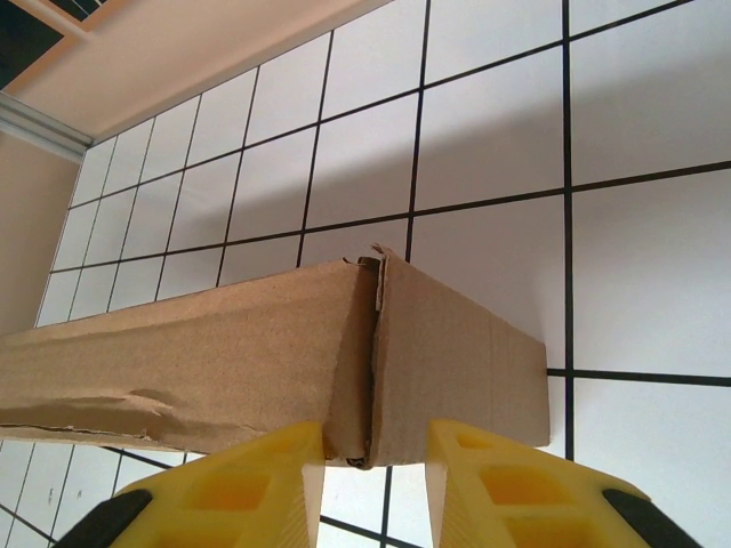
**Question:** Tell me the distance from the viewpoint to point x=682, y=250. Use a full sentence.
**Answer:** Along the camera's viewing axis, point x=682, y=250 is 8.3 inches out.

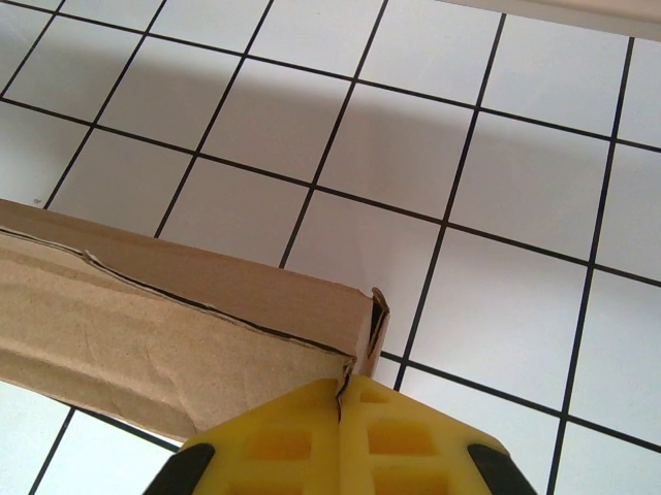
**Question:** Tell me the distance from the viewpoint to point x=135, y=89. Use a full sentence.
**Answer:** Along the camera's viewing axis, point x=135, y=89 is 13.8 inches out.

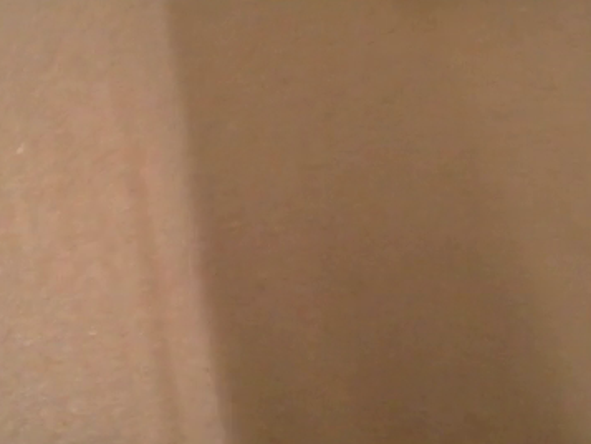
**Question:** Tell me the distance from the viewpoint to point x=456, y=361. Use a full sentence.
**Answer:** Along the camera's viewing axis, point x=456, y=361 is 5.6 inches out.

